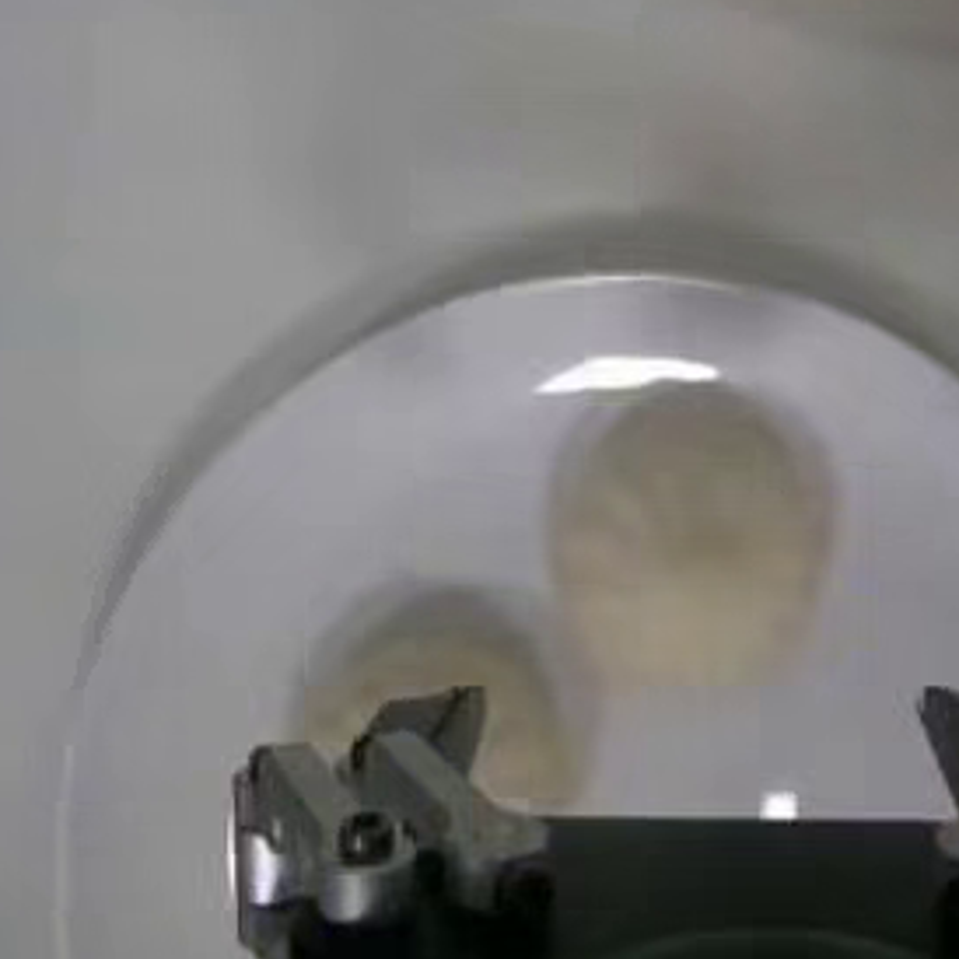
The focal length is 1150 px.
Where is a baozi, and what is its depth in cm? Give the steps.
Position in the image: (691, 530)
Endpoints: (691, 386), (691, 684)
Apparent size = 684 - 386 = 298 px
Real size: about 8.8 cm
Depth = focal length * real size / apparent size = 1150 * 8.8 / 298 = 34.0 cm
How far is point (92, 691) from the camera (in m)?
0.31
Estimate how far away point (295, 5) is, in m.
0.35
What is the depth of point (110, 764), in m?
0.31
